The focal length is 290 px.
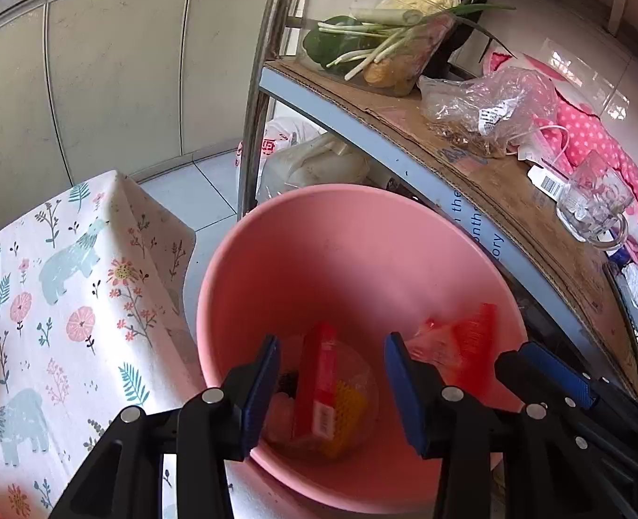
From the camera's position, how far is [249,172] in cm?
53.1

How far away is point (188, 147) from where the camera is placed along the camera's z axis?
0.874 meters

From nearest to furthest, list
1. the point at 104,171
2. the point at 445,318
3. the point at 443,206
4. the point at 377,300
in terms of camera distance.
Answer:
1. the point at 445,318
2. the point at 443,206
3. the point at 377,300
4. the point at 104,171

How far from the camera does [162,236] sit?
9.80 inches

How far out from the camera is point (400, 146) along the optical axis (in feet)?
0.882

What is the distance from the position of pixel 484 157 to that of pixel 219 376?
1.080 ft

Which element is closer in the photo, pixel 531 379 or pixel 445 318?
pixel 531 379

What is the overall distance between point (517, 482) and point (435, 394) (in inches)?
1.54

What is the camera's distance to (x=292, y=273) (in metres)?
0.251

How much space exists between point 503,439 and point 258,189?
569 mm

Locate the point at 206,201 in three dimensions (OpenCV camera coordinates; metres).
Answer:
(-0.361, -0.186, 0.862)

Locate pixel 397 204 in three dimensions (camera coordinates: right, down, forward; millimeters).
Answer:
(65, -46, 230)

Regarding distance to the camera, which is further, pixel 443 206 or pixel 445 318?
pixel 443 206

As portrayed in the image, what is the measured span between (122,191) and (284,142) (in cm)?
64.8

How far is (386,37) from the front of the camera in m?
0.272

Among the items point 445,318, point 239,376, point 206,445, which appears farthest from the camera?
point 445,318

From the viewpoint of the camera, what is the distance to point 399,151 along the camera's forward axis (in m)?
0.277

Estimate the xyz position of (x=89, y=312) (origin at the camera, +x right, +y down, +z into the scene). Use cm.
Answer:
(-13.0, 2.8, 12.3)

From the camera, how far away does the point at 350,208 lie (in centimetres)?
23.1

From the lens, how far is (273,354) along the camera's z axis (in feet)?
0.348

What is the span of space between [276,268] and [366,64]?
27.8 centimetres

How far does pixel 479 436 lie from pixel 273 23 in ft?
1.596

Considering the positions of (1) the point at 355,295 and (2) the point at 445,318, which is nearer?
(2) the point at 445,318
